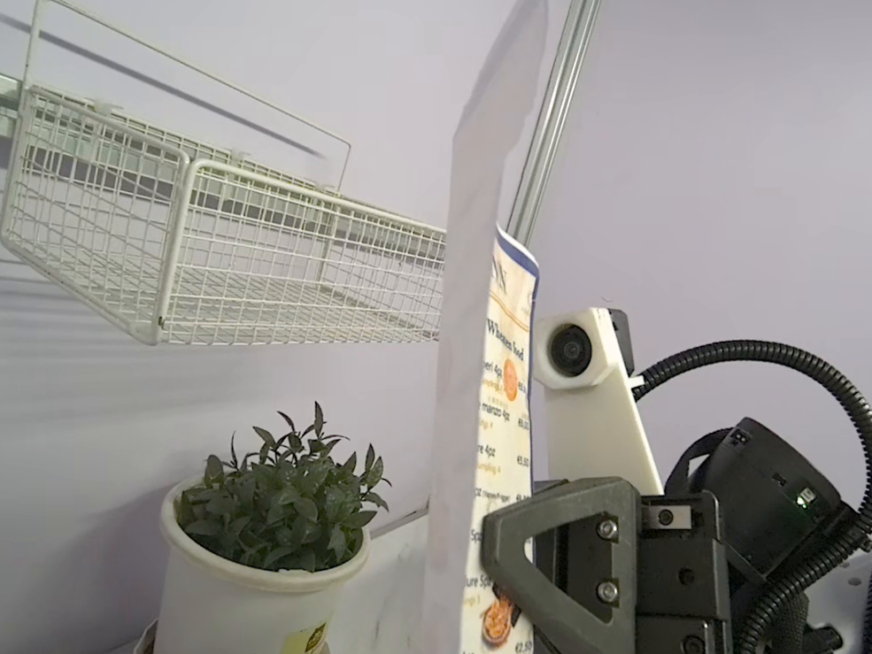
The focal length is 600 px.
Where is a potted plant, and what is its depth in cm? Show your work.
Pixel: (267, 522)
Opposite edges: (160, 519), (337, 602)
Size in pixels = sqrt((337 - 160)^2 + (602 - 519)^2) = 195 px
Physical size ≈ 14.3 cm
Depth = focal length * physical size / size in pixels = 600 * 14.3 / 195 = 44.0 cm
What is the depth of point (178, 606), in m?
0.446
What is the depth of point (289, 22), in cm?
46.1
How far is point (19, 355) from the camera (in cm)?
38.8
